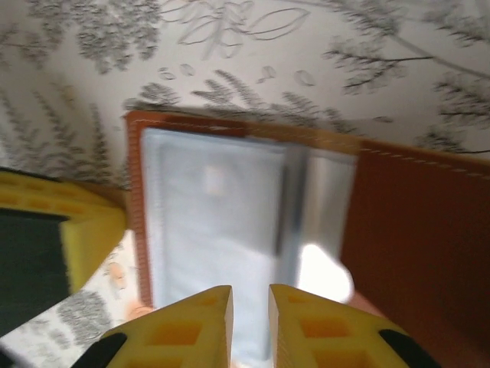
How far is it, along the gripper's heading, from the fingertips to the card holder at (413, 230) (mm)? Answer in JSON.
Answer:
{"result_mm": 8}
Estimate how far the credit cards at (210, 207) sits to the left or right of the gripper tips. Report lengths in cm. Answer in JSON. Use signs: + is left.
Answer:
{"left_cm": 1.4}
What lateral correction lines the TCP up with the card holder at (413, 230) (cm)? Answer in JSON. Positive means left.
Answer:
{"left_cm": -5.1}
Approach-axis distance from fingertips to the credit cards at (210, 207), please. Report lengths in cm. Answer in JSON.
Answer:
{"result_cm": 2.6}
